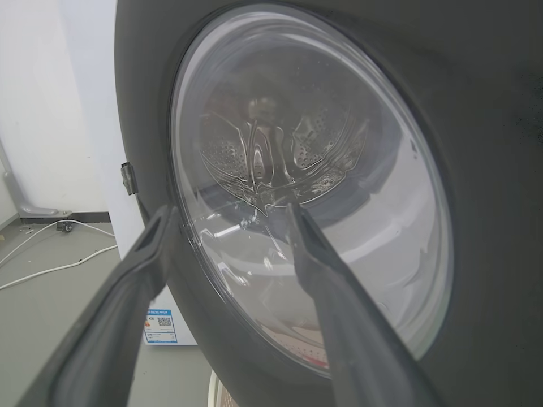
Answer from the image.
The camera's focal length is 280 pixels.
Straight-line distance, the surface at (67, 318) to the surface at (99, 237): 39.7 centimetres.
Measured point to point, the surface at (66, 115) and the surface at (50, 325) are 69.2 centimetres apart.
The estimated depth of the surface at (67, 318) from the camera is 67.5 centimetres.
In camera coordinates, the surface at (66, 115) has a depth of 88.5 centimetres.
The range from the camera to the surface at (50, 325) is 66.3 centimetres.
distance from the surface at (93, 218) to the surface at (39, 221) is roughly 22.5 centimetres
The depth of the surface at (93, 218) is 109.1 centimetres.
